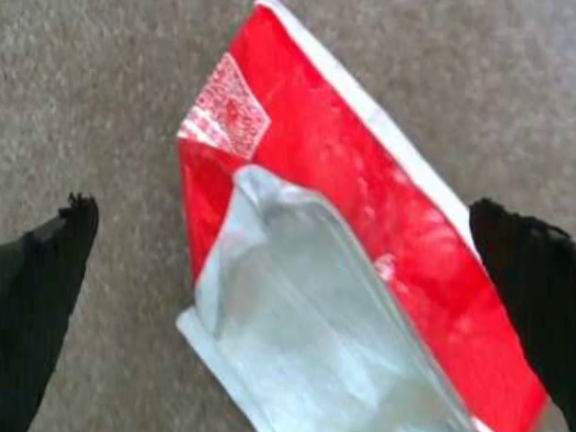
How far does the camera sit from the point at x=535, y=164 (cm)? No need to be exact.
22
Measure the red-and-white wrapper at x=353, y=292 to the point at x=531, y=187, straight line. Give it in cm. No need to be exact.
12
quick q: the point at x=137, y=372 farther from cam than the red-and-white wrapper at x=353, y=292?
yes
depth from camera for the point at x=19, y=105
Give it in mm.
171
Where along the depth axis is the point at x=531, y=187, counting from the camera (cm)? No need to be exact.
21
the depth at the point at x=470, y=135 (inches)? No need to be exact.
8
